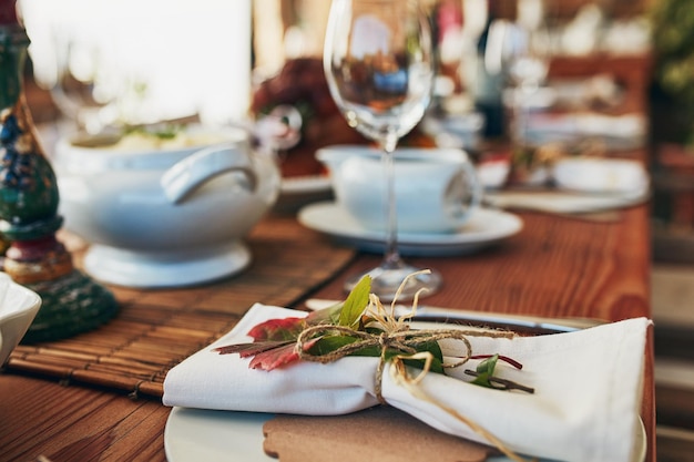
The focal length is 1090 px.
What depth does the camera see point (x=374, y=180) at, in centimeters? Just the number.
106.0
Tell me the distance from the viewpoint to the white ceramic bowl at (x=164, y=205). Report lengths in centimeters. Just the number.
94.1
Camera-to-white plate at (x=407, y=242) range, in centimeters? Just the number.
104.8
